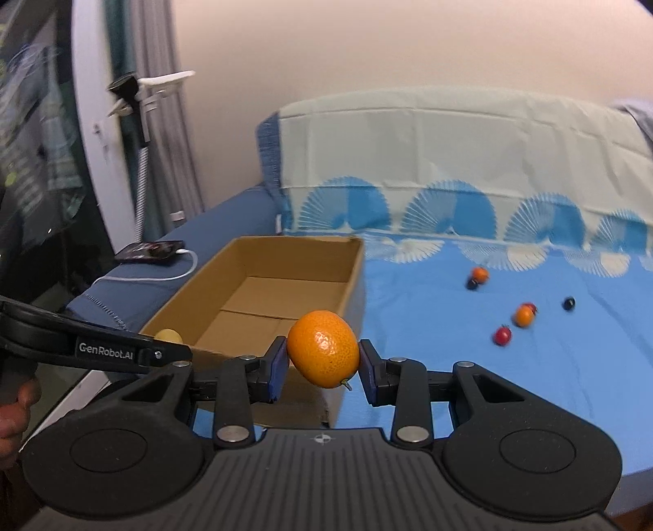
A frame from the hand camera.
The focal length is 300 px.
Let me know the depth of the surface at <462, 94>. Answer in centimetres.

It's 66.0 cm away.

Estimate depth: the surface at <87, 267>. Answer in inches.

Approximately 54.9 in.

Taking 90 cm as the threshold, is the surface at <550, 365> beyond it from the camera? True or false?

False

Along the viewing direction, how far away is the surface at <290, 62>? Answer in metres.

Around 0.867 m.

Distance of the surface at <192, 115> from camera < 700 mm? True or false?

False

